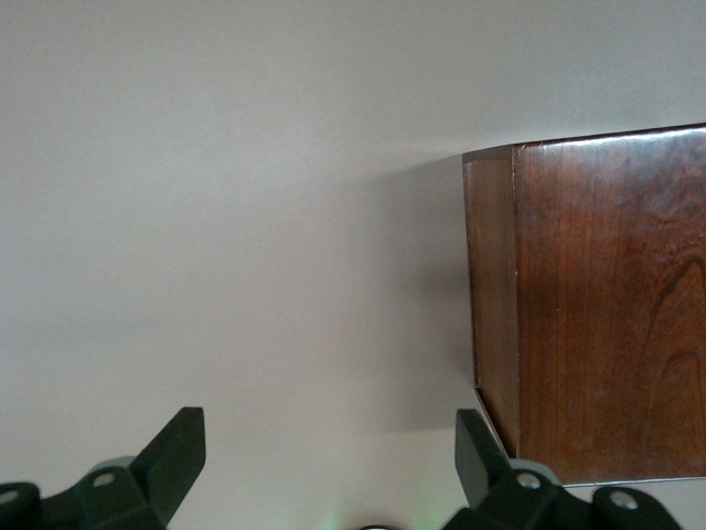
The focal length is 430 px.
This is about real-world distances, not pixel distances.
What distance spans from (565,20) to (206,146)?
0.49 meters

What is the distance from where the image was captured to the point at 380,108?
1.839 ft

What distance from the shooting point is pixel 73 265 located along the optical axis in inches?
24.55

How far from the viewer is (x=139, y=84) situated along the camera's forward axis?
56.5cm

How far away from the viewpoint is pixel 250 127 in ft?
1.88

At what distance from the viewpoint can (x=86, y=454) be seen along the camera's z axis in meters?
0.69

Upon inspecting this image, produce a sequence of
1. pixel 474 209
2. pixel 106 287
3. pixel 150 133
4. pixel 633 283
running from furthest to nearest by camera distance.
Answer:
pixel 106 287 → pixel 150 133 → pixel 474 209 → pixel 633 283

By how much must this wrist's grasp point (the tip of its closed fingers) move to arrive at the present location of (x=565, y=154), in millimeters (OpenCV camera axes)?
(189, -161, 198)

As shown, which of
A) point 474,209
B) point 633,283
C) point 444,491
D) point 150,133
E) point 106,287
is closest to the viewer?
point 633,283

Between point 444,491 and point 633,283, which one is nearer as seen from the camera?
point 633,283

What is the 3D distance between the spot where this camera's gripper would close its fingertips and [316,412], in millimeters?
522

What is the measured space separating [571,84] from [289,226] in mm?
414

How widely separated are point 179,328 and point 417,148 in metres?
0.43

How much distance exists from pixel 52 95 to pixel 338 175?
0.40 m

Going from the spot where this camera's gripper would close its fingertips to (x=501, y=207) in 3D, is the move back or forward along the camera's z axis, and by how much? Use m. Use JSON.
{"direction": "forward", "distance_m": 0.245}

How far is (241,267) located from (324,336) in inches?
6.18

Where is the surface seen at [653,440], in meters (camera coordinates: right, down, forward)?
(0.293, 0.168, 0.417)

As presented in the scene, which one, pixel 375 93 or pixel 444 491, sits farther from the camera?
pixel 444 491

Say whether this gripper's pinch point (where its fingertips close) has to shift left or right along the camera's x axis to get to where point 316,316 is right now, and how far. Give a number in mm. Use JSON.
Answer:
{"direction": "left", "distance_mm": 49}

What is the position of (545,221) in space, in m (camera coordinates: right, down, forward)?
(0.167, -0.043, 0.375)

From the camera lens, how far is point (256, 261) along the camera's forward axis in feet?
2.01

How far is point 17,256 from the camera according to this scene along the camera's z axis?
0.62 m

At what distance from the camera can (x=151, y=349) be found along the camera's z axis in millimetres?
648

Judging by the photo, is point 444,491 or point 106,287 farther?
point 444,491

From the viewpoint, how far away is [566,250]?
380 mm

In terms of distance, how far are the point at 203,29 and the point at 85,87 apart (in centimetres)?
18.0

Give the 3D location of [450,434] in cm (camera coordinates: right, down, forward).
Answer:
(14.5, 25.4, 65.8)
